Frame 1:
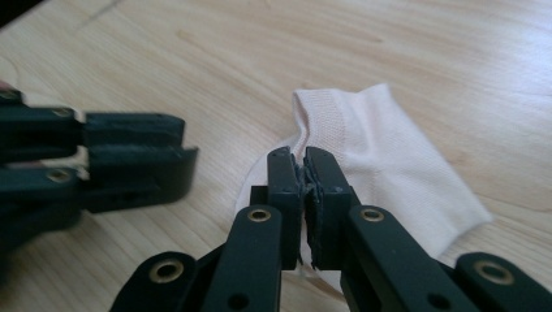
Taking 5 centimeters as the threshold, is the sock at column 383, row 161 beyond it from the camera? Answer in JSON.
{"answer": true}
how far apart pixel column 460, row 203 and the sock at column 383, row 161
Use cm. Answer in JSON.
{"answer_cm": 3.1}
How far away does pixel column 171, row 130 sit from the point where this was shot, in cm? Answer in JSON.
{"answer_cm": 11.2}
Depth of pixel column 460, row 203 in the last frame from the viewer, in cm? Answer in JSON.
{"answer_cm": 10.4}
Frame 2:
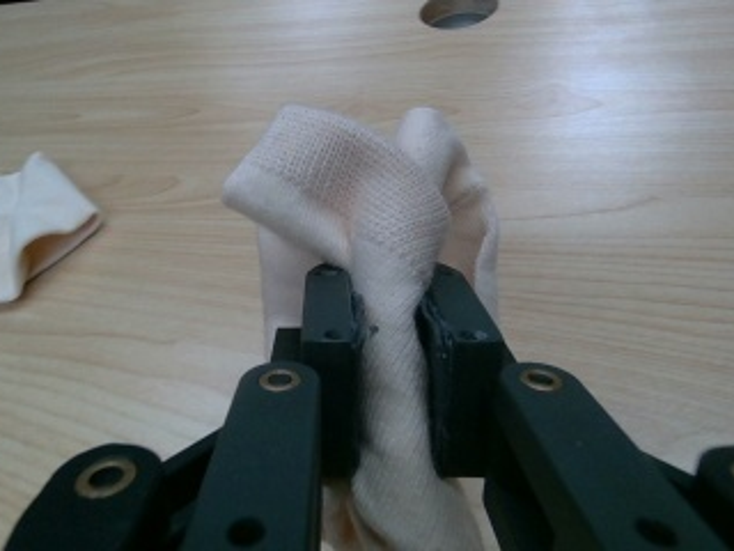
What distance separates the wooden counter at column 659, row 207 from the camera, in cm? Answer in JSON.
{"answer_cm": 20.5}
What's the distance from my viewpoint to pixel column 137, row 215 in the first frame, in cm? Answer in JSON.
{"answer_cm": 14.9}
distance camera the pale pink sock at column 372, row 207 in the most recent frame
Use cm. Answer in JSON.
{"answer_cm": 9.6}
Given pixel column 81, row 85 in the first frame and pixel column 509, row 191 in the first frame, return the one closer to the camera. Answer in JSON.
{"answer": "pixel column 509, row 191 in the first frame"}
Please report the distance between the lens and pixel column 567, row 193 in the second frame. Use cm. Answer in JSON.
{"answer_cm": 21.7}
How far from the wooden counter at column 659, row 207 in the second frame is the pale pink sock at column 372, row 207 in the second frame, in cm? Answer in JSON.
{"answer_cm": 15.9}
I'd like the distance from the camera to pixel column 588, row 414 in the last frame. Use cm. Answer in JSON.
{"answer_cm": 6.4}
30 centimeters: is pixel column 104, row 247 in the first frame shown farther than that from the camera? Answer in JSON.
{"answer": false}
